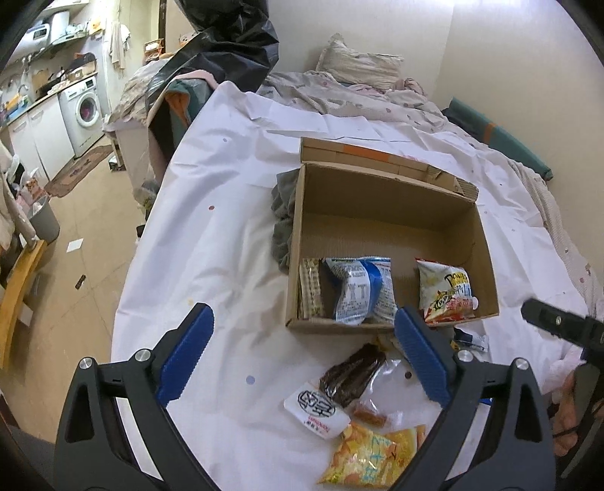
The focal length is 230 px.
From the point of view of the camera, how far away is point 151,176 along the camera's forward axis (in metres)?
0.57

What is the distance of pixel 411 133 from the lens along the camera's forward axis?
778mm

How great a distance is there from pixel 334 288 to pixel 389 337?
0.338 feet

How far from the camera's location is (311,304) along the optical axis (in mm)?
291

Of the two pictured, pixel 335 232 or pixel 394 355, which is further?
pixel 335 232

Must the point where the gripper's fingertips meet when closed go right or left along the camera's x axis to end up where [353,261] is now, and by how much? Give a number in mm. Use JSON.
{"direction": "right", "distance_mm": 65}

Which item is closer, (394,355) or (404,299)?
(394,355)

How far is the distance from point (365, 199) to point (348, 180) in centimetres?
4.9

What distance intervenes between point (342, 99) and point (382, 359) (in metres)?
0.99

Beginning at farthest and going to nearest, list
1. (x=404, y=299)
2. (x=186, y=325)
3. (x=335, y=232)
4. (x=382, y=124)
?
(x=382, y=124)
(x=335, y=232)
(x=404, y=299)
(x=186, y=325)

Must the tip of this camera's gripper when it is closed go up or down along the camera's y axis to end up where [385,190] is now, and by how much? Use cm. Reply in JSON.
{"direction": "up", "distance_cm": 10.6}

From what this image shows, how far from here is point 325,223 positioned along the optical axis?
14.11 inches

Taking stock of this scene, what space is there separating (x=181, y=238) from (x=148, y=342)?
0.17 m

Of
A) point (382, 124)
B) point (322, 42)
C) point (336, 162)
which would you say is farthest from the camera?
point (322, 42)

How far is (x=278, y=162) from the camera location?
1.685 feet

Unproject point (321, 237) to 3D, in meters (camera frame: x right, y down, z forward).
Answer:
(0.027, -0.007, 0.347)

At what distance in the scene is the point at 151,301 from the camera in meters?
0.27

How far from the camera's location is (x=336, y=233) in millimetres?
353

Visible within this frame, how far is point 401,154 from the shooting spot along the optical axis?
60.8 cm

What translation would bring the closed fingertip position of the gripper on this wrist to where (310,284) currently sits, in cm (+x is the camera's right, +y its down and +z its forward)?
(0.9, 2.1, 17.1)

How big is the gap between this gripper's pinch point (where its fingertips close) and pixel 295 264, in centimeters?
9.1

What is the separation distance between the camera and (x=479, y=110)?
103.4 cm

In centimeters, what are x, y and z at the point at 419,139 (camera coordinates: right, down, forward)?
(44.6, -39.5, 75.1)

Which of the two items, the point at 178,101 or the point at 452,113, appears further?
the point at 452,113

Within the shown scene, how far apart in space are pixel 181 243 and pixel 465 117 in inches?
66.04

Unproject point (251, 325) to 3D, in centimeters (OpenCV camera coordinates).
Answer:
(-6.4, 10.3, 27.1)

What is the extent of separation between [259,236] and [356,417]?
0.30 metres
